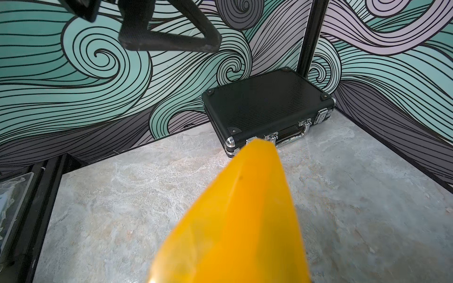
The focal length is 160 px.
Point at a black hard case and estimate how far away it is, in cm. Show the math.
Position in the image: (260, 105)
Endpoints: (212, 125), (325, 92)
Span in the image = √((325 - 212)² + (125 - 92)²) = 118 px
True span ≈ 30.2 cm
Depth = focal length · true span / span in the image = 160 · 30.2 / 118 = 40.9 cm
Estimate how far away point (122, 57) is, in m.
0.331
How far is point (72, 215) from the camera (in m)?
0.302
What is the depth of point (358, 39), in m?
0.386
